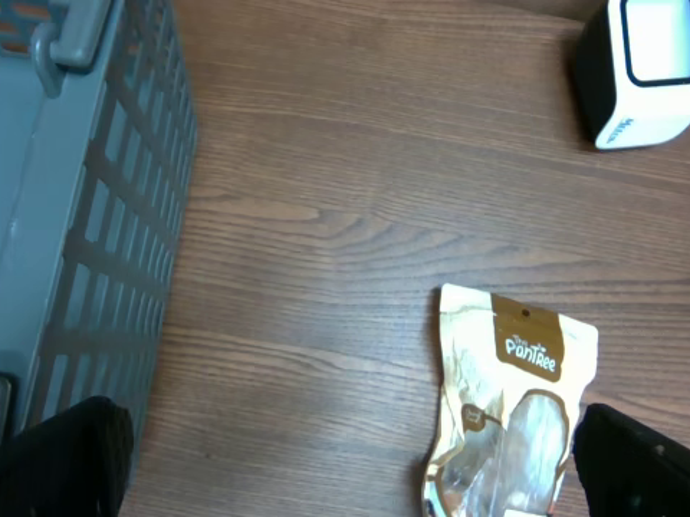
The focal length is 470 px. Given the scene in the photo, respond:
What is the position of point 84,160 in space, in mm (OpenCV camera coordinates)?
(-91, -34, 162)

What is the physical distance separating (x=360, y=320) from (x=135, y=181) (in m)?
0.225

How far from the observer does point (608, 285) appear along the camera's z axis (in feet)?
1.420

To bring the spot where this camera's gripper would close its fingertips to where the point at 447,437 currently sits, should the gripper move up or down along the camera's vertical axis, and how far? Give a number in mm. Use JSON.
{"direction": "down", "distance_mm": 111}

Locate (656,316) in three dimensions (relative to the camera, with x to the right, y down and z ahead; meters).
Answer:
(0.291, 0.054, 0.431)

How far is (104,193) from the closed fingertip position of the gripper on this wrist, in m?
0.160

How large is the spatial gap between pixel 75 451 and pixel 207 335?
320 millimetres

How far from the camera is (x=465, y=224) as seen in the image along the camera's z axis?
0.432 metres

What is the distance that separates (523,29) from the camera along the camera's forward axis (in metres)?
0.479

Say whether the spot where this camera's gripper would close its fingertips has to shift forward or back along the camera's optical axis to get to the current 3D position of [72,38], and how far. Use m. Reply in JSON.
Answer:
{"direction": "forward", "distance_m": 0.065}

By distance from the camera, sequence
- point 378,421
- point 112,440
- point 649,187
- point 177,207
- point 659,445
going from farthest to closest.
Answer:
point 649,187 > point 378,421 > point 177,207 > point 112,440 > point 659,445

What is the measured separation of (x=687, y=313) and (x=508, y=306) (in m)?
0.188

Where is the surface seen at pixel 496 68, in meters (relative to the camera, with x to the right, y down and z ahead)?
(0.153, -0.192, 0.468)

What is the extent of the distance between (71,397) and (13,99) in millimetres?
331

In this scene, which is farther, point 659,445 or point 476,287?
point 476,287

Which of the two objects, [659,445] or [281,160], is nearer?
[659,445]

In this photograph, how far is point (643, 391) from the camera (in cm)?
41.6

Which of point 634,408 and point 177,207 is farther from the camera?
point 634,408

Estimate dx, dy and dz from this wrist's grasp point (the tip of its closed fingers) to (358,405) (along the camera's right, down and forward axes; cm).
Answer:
(1.2, 9.0, 29.8)

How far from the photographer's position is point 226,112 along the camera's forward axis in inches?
17.04

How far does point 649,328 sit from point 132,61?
463mm

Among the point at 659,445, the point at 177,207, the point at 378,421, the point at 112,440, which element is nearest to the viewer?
the point at 659,445

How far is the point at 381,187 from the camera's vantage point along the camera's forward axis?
1.419 ft

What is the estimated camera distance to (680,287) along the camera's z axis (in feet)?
1.439

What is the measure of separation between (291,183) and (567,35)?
33.1cm

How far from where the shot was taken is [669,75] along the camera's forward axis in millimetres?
393

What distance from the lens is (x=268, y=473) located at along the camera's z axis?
0.376 metres
